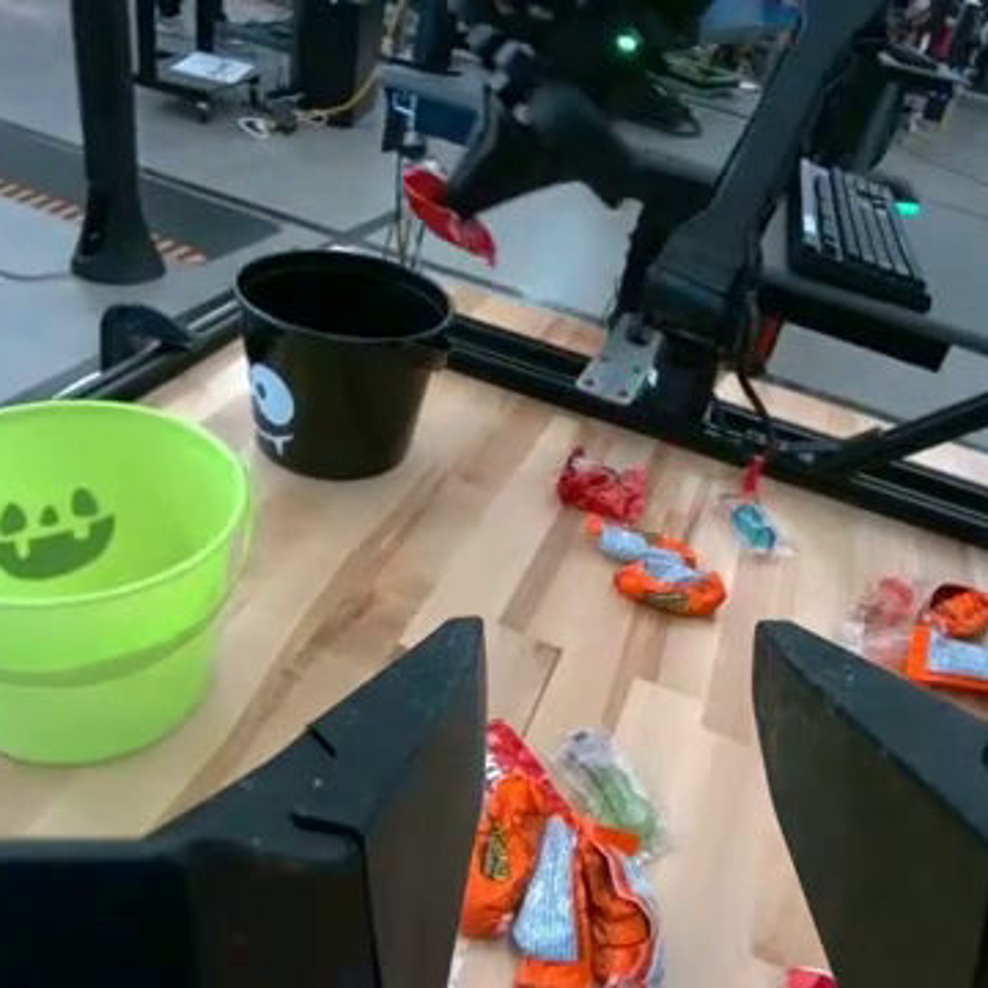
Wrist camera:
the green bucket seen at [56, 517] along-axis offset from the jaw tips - 32.4 centimeters
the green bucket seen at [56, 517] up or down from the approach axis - down
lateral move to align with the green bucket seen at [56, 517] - 26.0 centimeters to the left
